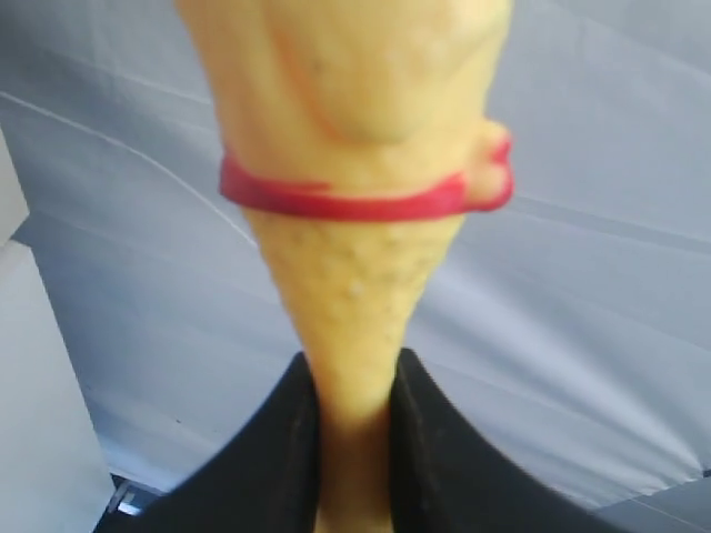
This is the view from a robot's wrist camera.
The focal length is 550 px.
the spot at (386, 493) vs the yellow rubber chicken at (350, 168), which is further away The spot at (386, 493) is farther.
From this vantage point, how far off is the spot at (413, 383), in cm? About 9.8 cm.
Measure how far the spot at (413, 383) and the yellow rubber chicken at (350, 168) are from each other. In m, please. My estimate is 0.047 m.
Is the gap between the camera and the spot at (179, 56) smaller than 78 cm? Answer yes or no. yes
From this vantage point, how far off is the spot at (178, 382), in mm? Somewhere near 1038 mm.
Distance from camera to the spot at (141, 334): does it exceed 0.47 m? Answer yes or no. yes
